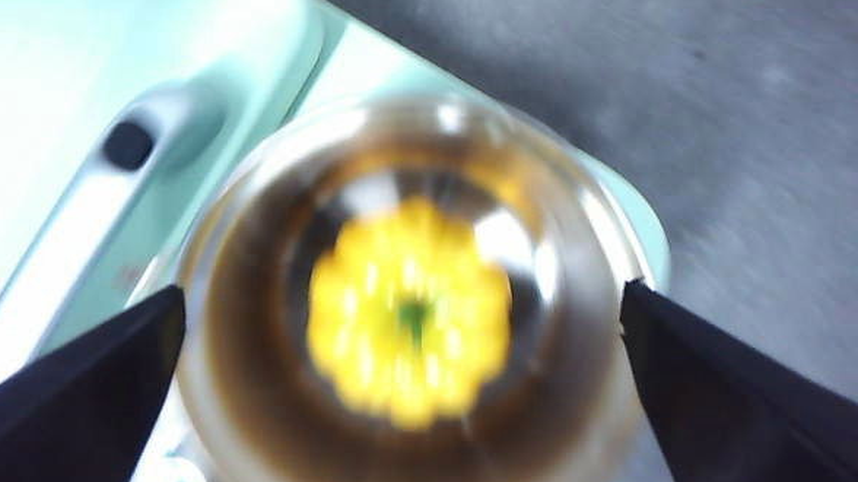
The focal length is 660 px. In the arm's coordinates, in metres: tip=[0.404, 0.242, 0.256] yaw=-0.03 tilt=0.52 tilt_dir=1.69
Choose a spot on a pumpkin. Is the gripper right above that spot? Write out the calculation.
Pumpkin: pixel (409, 313)
Going straight down, the gripper lands at: (429, 275)
Offset right in the image ≈ -0.008 m
Offset up in the image ≈ -0.014 m
Image right, in the arm's axes = (cos(yaw), sin(yaw)) = (cos(-0.03), sin(-0.03)) = (1.000, -0.030)
Image up, in the arm's axes = (-sin(yaw), cos(yaw)) = (0.030, 1.000)
Move = offset right × image right + offset up × image up = -0.008 × (1.000, -0.030) + (-0.014) × (0.030, 1.000) = (-0.008, -0.014) m
Goal = tip + move = (0.404, 0.242) + (-0.008, -0.014) = (0.396, 0.228) m
Length of the move = √((-0.008)² + (-0.014)²) = 0.016 m
Lined up (within 0.02 m)? 0.016 < 0.02, so yes
